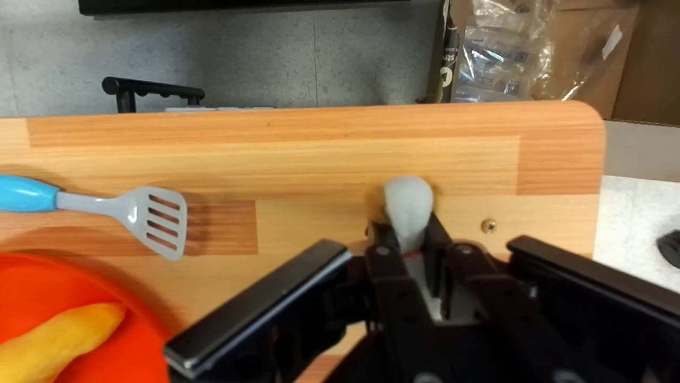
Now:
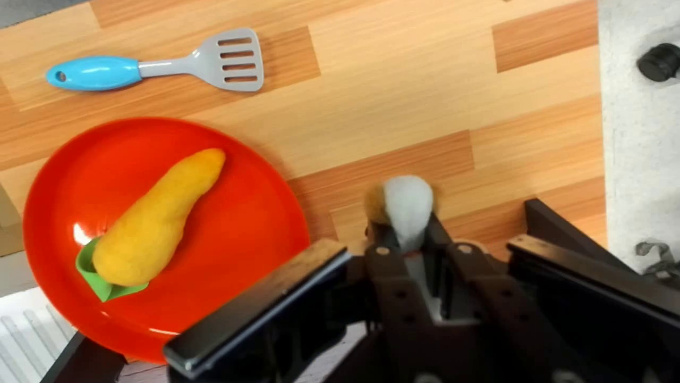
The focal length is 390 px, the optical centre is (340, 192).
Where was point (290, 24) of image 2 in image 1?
[236, 194]
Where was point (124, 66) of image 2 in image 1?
[39, 191]
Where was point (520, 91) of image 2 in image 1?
hidden
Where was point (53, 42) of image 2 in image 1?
out of view
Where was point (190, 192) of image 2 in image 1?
[62, 355]
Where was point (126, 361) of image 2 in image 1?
out of view
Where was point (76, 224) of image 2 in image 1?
out of view
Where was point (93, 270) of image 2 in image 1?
out of view
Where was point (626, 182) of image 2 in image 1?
hidden
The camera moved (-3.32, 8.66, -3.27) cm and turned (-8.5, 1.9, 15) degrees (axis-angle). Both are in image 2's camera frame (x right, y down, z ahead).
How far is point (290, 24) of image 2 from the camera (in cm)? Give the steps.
In image 1: (236, 194)
Lens distortion: small
Corrected for the turn = (236, 194) rotated by (8.5, -1.9, -15) degrees = (218, 165)
Parallax in y = 165 - 24 = 141 px
Pixels from centre = 165 - 192 = -27 px
Depth = (focal length * move down - pixels from centre * move ahead) / parallax = (390 * 8.66 - (-27) * (-3.27)) / 141 = (3377.4 - 88.29) / 141 = 3289.11 / 141 = 23.3 cm
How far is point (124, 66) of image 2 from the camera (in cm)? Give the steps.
In image 1: (39, 191)
Lens distortion: small
Corrected for the turn = (39, 191) rotated by (8.5, -1.9, -15) degrees = (22, 215)
Parallax in y = 215 - 66 = 149 px
Pixels from centre = 215 - 192 = 23 px
Depth = (focal length * move down - pixels from centre * move ahead) / parallax = (390 * 8.66 - 23 * (-3.27)) / 149 = (3377.4 - (-75.21)) / 149 = 3452.61 / 149 = 23.2 cm
